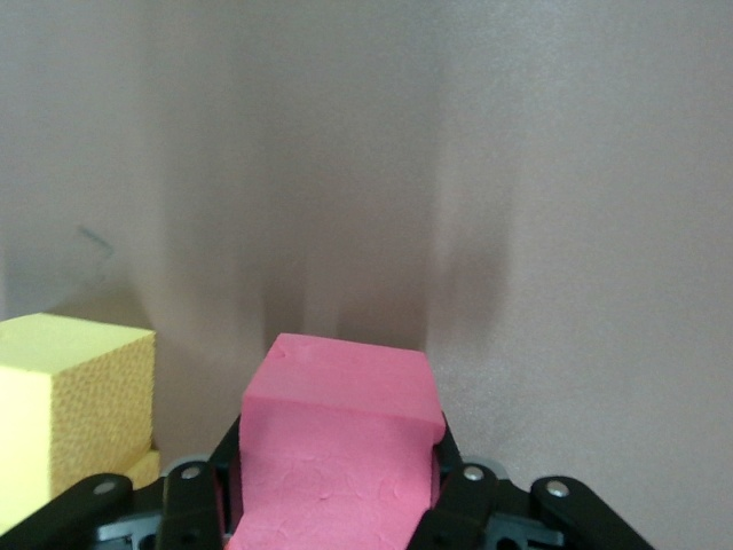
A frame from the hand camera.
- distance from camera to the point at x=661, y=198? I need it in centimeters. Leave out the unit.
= 17.1
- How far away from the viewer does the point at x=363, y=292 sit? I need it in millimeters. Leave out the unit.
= 191
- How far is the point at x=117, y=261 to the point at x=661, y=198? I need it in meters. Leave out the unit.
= 0.234
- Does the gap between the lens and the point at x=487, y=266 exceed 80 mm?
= yes
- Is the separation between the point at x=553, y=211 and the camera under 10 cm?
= no
